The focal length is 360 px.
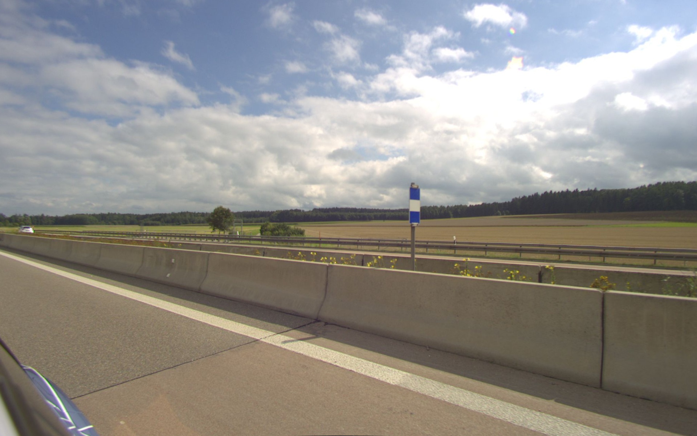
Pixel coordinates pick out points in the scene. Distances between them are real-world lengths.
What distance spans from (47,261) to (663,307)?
62.7 feet

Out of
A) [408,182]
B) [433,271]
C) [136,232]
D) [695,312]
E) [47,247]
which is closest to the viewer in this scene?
[695,312]

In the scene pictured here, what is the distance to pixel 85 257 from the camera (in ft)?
43.3

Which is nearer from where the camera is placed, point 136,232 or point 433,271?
point 433,271

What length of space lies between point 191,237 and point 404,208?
146ft

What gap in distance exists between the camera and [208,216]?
79.2 metres

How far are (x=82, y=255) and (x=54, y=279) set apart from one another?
4.10 meters

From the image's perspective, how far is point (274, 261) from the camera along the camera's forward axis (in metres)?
9.11

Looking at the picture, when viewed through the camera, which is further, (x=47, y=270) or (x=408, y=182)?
(x=47, y=270)

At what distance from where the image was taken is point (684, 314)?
2982mm

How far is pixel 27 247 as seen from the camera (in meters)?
20.1

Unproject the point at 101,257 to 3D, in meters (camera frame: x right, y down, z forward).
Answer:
(-8.11, 1.33, 12.16)

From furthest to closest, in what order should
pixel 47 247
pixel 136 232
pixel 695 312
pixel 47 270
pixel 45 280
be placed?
pixel 136 232
pixel 47 247
pixel 47 270
pixel 45 280
pixel 695 312

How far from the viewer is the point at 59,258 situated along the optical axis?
15.1 metres

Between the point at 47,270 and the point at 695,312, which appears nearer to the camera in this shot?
the point at 695,312

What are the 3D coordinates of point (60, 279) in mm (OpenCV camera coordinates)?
(-7746, 1676, 9935)

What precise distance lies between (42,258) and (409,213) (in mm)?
18339

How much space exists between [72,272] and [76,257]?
2.99 m

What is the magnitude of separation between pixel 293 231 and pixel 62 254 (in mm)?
56430

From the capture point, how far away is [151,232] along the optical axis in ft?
181

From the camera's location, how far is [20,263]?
46.7ft

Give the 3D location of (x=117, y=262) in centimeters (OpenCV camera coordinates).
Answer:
(-693, 138, 1114)

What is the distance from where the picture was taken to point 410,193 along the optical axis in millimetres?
5480
